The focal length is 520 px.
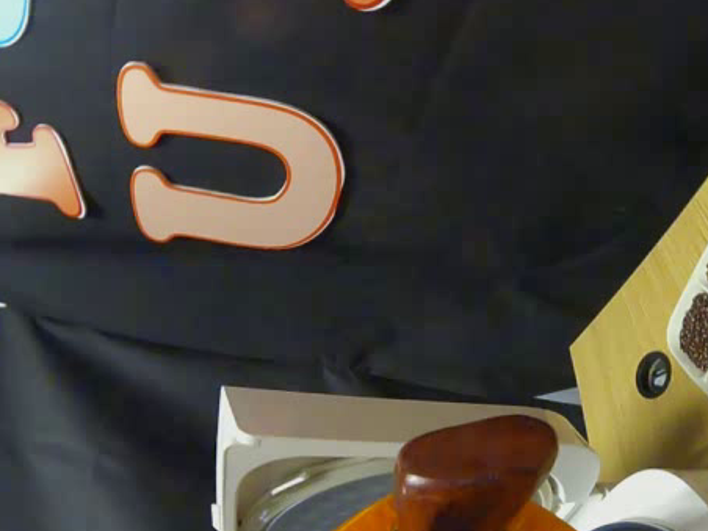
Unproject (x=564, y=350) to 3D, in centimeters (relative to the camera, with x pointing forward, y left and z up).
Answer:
(85.6, -38.4, -18.0)

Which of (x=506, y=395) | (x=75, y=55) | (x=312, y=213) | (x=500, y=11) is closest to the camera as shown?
(x=500, y=11)

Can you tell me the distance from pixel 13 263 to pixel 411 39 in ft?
2.837

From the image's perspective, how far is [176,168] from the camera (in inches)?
24.07

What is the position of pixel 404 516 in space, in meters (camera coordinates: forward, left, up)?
(0.092, -0.008, -0.059)

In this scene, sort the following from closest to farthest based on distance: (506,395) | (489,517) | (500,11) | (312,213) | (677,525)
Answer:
(489,517), (677,525), (500,11), (312,213), (506,395)

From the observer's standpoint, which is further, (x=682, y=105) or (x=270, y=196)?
(x=270, y=196)

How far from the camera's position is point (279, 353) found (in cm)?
91.3

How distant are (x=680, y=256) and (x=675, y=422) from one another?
0.206 meters

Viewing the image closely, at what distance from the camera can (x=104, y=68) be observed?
0.496 m

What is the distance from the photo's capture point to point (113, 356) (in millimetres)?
925

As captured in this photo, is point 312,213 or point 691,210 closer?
point 691,210

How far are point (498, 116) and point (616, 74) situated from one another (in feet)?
0.451

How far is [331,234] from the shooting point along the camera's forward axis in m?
0.677

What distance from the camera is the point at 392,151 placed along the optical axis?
554 millimetres

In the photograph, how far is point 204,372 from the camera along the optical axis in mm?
916

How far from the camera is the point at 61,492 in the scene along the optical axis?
65.7cm

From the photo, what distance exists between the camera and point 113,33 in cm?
45.9

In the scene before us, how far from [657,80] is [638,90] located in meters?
0.025

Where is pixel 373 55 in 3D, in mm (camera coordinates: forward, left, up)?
(460, -12, 235)

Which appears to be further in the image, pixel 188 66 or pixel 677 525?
pixel 188 66

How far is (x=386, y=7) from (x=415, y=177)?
0.234 meters

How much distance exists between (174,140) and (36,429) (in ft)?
2.175
